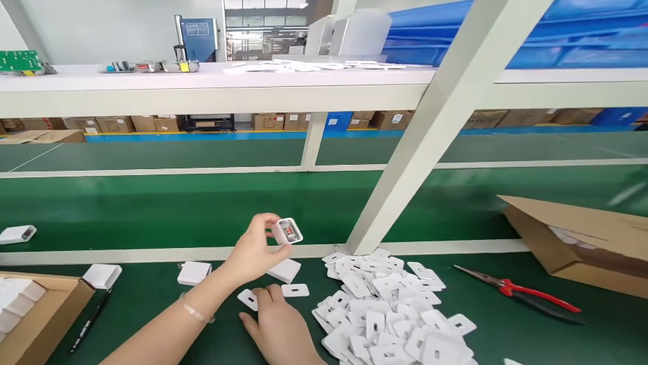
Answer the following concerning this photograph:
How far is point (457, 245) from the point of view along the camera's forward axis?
2.208 ft

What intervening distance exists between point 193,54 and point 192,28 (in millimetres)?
321

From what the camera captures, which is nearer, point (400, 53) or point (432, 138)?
point (432, 138)

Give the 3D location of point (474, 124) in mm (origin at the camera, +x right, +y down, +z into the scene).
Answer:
(2060, -1139, 4304)

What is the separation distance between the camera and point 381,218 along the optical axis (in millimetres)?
476

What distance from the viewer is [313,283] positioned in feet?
1.577

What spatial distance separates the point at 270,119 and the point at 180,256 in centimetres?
308.8

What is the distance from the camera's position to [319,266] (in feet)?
1.706

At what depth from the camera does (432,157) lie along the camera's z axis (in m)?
0.385

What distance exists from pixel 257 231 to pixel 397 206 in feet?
0.797

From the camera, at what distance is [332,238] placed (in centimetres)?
114.4

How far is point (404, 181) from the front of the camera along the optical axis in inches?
16.32

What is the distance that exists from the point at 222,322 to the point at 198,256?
0.158 m

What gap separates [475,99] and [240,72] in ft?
0.895

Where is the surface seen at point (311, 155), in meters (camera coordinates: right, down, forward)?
(-0.045, -0.124, 0.849)

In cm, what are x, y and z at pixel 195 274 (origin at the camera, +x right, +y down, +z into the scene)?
(-23.9, 23.8, 40.3)

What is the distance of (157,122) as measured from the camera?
2.718 m

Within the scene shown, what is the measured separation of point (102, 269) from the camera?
35.7cm

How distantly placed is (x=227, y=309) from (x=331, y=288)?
0.655 feet
